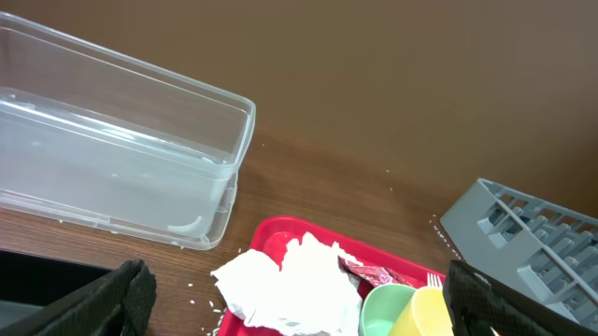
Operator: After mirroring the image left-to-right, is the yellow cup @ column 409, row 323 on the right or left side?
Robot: left
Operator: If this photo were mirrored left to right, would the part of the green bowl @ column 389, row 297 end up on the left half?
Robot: yes
